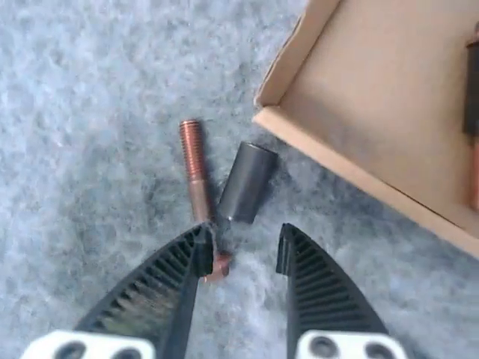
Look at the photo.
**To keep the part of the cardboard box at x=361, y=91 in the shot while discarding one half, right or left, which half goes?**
left

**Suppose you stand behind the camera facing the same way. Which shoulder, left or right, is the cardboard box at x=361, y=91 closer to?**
right

